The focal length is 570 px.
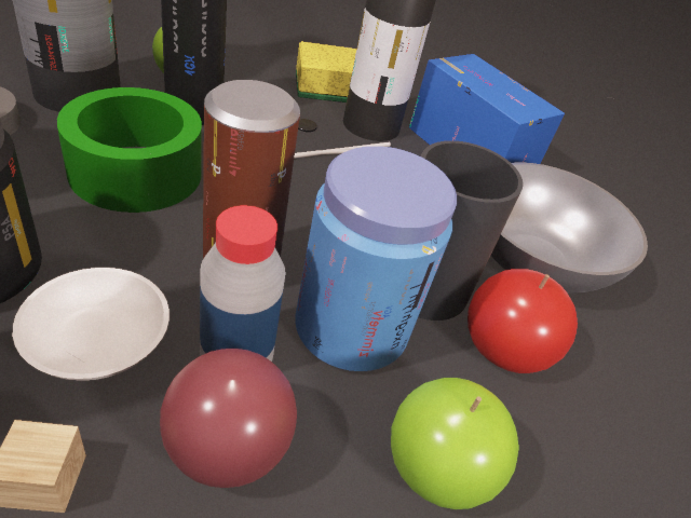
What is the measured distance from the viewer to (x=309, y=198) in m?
0.479

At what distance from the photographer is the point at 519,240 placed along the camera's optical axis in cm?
48.2

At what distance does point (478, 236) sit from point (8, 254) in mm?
278

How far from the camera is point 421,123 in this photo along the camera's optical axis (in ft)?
1.899

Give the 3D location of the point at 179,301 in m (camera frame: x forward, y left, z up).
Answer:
(0.373, 0.109, -0.028)

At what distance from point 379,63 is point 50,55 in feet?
0.916

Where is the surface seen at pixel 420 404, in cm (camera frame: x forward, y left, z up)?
(28.6, -3.8, -7.3)

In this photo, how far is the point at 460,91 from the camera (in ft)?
1.720

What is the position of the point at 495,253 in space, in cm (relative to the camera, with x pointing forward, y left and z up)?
(42.3, -11.2, 0.4)

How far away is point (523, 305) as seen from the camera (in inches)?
13.47

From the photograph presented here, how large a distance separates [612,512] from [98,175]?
1.292 feet

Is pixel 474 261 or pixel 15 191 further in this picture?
pixel 474 261

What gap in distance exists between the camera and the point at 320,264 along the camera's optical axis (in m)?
0.311

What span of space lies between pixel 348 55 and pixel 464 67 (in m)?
0.135

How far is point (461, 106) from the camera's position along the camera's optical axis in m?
0.528

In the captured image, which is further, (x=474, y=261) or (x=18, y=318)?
(x=474, y=261)

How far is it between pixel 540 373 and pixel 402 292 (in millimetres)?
140

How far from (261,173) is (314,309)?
0.084m

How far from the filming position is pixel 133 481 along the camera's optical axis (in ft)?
0.933

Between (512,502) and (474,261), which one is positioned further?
(474,261)

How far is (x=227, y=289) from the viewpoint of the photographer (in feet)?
0.939
